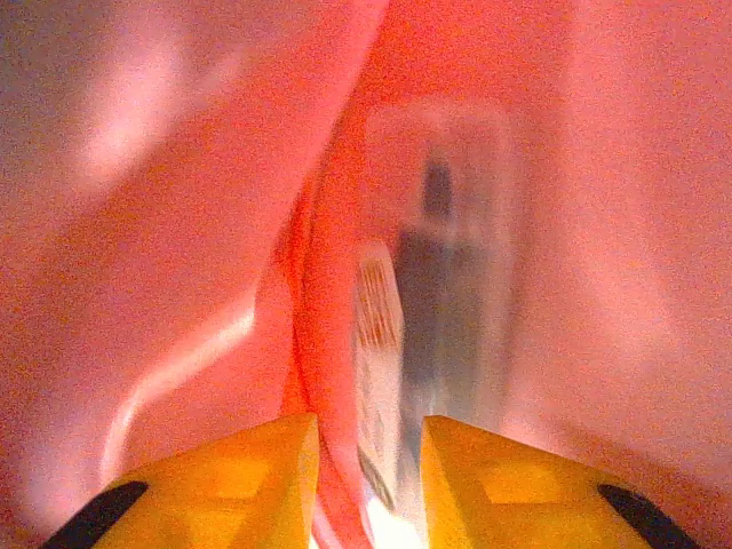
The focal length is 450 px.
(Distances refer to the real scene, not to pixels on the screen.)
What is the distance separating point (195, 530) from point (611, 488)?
0.06m

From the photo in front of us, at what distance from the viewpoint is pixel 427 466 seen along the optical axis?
8.8 cm

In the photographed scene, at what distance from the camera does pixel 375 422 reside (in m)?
0.11

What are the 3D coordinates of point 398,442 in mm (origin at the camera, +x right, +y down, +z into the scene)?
(9, 41, 108)

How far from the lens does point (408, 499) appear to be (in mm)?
110

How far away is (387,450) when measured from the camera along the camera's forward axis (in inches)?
4.39

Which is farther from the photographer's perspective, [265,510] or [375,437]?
[375,437]

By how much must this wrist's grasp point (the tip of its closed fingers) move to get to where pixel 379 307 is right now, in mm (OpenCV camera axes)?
(2, -26, 11)

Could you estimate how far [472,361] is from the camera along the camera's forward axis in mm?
91

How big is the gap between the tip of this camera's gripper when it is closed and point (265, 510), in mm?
39

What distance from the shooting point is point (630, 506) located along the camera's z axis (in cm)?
5.9

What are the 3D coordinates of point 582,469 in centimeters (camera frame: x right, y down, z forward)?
(3.4, 3.0, 6.8)

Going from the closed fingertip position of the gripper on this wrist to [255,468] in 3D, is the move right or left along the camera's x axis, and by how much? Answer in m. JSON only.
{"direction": "left", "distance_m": 0.019}

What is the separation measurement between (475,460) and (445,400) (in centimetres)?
2.5

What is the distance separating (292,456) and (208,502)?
16 millimetres

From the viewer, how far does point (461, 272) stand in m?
0.09

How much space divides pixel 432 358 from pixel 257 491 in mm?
46

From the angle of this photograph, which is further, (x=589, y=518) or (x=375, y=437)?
(x=375, y=437)

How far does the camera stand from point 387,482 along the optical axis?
11.4 cm

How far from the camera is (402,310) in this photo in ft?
0.33

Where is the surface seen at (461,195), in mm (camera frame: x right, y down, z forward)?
(19, -15, 85)

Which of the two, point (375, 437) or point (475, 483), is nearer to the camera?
point (475, 483)

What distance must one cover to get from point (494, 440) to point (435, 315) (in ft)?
0.09

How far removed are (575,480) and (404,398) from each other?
1.74 inches
